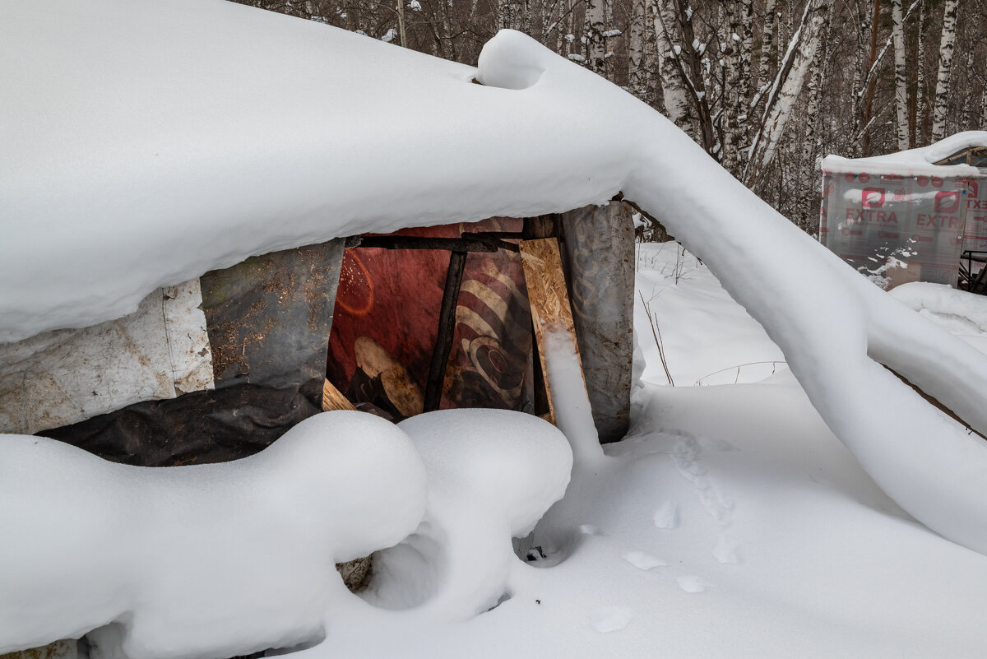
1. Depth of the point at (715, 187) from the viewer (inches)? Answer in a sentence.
Looking through the camera, the point at (715, 187) is about 154.6 in away.
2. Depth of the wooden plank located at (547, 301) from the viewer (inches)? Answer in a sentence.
Looking through the camera, the wooden plank located at (547, 301) is about 179.5 in away.
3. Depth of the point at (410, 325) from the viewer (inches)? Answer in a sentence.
Looking through the camera, the point at (410, 325) is about 207.9 in away.
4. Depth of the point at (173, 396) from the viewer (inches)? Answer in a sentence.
Looking through the camera, the point at (173, 396) is about 129.4 in away.
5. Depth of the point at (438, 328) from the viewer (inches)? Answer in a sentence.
Looking through the camera, the point at (438, 328) is about 202.5 in away.
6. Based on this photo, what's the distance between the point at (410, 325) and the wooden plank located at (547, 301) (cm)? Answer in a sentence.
Taking depth into account, the point at (410, 325) and the wooden plank located at (547, 301) are 104.2 cm apart.
